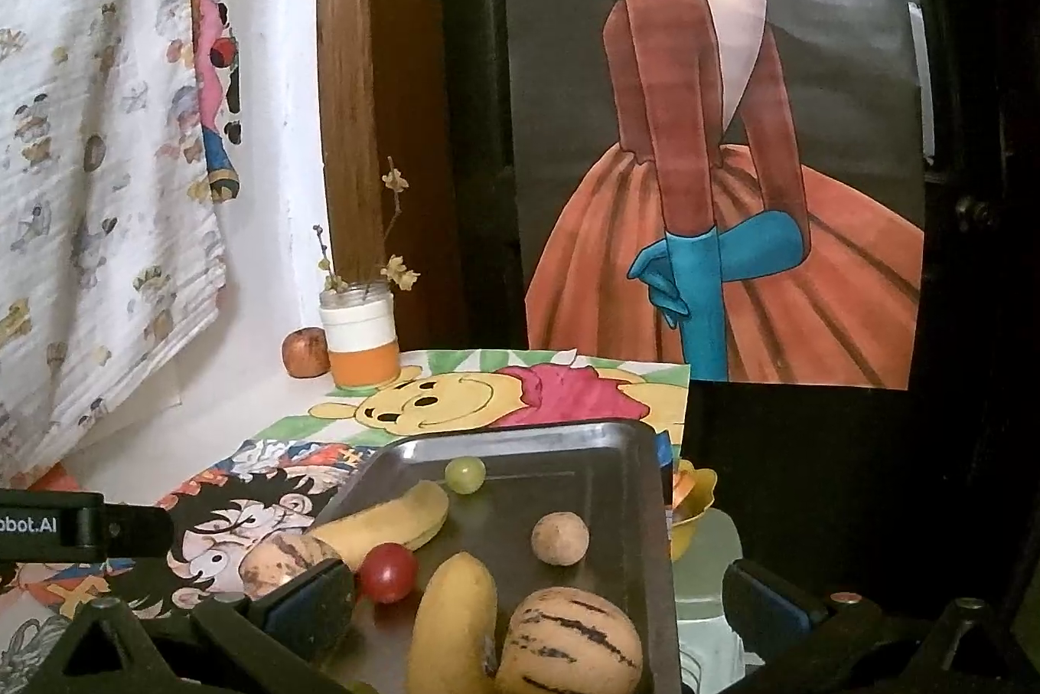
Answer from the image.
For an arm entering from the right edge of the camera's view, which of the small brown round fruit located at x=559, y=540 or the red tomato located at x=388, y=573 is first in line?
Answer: The small brown round fruit.
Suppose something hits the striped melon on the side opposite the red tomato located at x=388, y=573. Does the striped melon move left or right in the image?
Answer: Left.
